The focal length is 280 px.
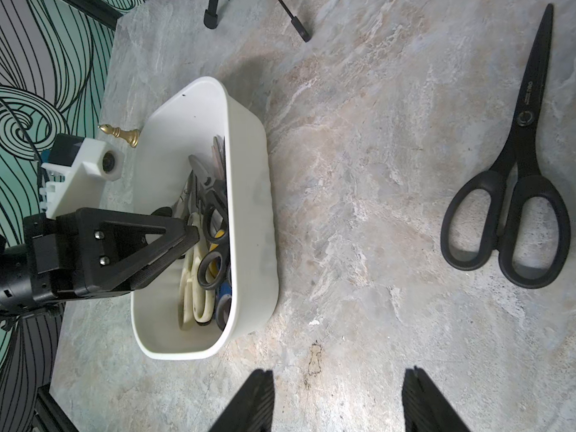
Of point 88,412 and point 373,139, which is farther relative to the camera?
point 88,412

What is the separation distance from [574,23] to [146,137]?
1.290 ft

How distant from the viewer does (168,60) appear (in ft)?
1.609

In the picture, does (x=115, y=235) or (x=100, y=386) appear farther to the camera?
(x=100, y=386)

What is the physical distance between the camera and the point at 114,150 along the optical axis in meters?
0.327

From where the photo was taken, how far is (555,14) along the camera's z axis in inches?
6.28

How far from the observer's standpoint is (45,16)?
24.37 inches

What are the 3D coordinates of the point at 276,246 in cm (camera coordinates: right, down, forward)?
(-0.9, 2.9, 29.0)

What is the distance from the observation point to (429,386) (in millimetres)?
76

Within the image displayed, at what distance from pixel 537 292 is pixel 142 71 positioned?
631mm

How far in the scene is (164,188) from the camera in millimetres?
370

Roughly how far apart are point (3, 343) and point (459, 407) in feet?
2.540

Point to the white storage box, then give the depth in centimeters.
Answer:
[254, 194], 26.8 centimeters

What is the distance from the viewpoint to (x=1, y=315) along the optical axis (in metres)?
0.271

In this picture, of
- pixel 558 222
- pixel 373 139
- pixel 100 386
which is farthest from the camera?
pixel 100 386

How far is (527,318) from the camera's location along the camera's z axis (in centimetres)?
15.1

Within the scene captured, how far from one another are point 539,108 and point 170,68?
1.630 feet

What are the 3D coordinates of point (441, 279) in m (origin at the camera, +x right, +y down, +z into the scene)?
(0.111, 0.042, 0.186)
